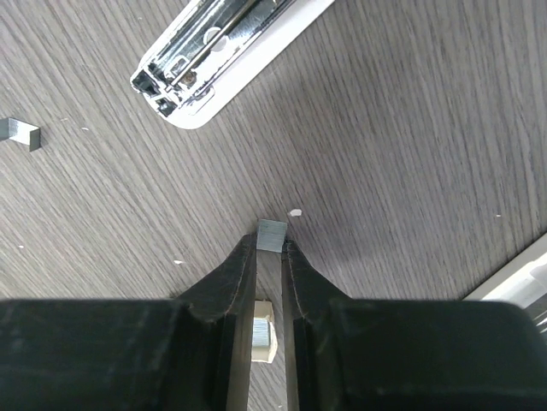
**Question:** Which is farther from the spot the photo was taken from, the spot at pixel column 528, row 219 or the spot at pixel column 400, row 66?
(A) the spot at pixel column 528, row 219 (B) the spot at pixel column 400, row 66
**Answer:** A

**Question:** How far away does the staples at column 271, row 234 sit from the point where this was shot?
(A) 39.7 cm (B) 24.2 cm (C) 14.8 cm (D) 65.1 cm
**Answer:** C

**Question:** How far away from the viewer does the spot at pixel column 475, row 191 sit?
(A) 55.9 cm (B) 27.4 cm (C) 13.4 cm
**Answer:** C

**Question:** Tell me the distance between the camera and the spot at pixel column 246, row 270.
(A) 4.9 cm (B) 7.1 cm (C) 10.3 cm (D) 3.4 cm
**Answer:** C

**Question:** please estimate depth for the spot at pixel column 67, row 80
(A) 6.5 cm (B) 3.4 cm (C) 12.5 cm
**Answer:** C

**Question:** Could you work out the distance between the staples at column 271, row 234 and the spot at pixel column 376, row 263?
(A) 8.7 cm (B) 5.0 cm (C) 2.9 cm
**Answer:** B

**Question:** depth of the spot at pixel column 501, row 176
(A) 20.9 cm (B) 8.1 cm (C) 5.1 cm (D) 13.0 cm
**Answer:** D

